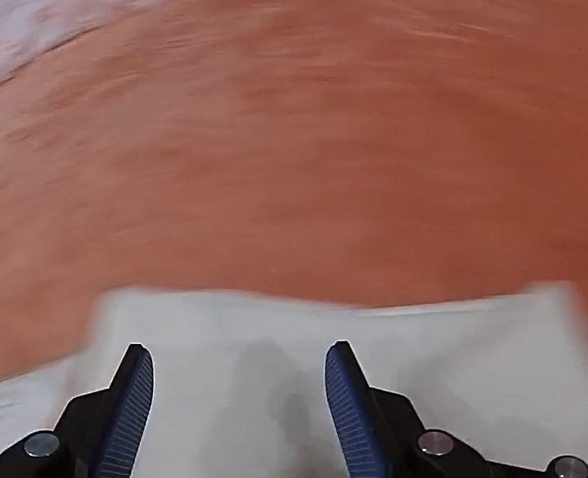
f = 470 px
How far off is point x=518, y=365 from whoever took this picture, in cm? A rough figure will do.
Point x=518, y=365 sits about 14 cm away.

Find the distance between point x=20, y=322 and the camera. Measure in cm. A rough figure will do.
Around 27 cm.

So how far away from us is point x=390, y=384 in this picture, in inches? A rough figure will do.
6 in, roughly.

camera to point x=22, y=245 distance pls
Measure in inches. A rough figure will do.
The depth is 13 in.

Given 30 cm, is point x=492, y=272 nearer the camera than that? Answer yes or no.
Yes.

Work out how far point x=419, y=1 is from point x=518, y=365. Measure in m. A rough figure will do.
I'd say 0.39 m.

